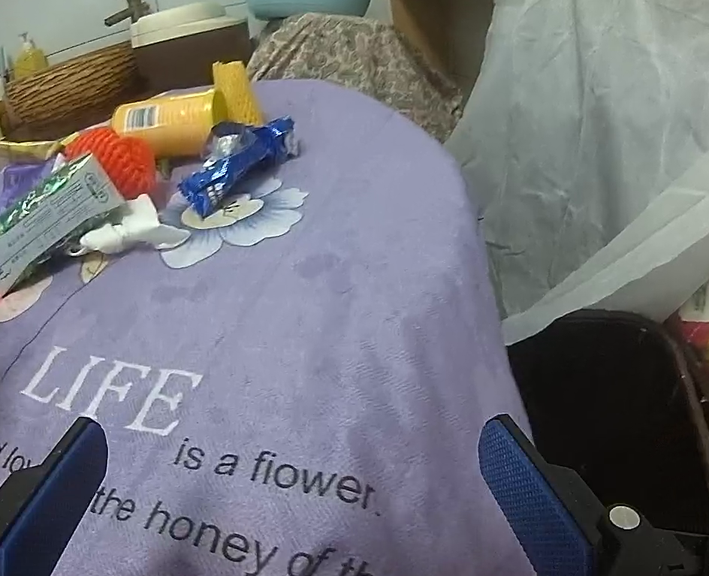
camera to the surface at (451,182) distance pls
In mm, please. 350 millimeters
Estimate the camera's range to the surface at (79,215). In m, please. 0.276 meters
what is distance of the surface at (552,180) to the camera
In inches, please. 25.4 inches
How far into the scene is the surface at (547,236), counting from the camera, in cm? 69.7 centimeters
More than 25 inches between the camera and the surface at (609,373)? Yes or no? no
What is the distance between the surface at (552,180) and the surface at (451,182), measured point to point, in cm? 38.0 centimeters
